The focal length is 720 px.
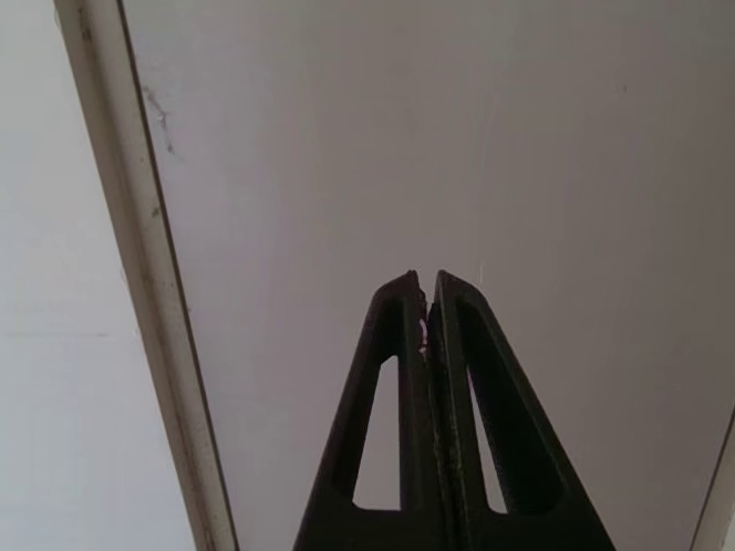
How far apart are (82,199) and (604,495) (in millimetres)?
579

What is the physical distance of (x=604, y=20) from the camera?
1.684ft

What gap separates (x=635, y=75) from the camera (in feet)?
1.741

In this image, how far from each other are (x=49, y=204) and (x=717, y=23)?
20.16 inches

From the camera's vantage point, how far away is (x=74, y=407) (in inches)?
26.92

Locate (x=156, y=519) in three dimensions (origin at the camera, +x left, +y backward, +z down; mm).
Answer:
(227, -760, 264)

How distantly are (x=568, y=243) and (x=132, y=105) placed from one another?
36.4 centimetres

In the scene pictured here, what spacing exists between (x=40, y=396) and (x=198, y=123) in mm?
316

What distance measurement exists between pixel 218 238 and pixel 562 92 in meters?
0.298

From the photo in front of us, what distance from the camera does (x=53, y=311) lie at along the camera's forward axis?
628 millimetres

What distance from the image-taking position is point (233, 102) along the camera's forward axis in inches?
21.97

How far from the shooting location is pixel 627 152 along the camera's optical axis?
1.833ft

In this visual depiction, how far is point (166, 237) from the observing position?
24.37 inches

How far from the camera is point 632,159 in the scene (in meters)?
0.561

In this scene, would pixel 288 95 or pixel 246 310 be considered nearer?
pixel 288 95

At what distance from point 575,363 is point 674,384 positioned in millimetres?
97

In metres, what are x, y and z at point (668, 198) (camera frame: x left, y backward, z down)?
(-0.237, -0.575, -0.060)

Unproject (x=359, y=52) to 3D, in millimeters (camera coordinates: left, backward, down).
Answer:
(6, -534, -160)

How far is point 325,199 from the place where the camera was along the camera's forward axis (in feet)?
1.946

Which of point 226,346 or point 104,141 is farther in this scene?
point 226,346

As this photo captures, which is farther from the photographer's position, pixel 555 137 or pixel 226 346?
pixel 226 346
